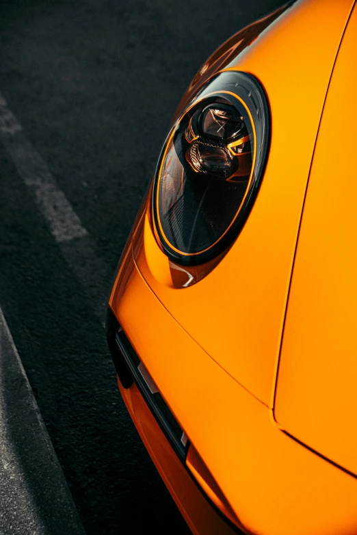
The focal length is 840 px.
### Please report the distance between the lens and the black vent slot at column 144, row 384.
4.7 feet

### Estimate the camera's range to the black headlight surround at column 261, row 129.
4.6 feet

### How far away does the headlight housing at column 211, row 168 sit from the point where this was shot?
4.7 feet

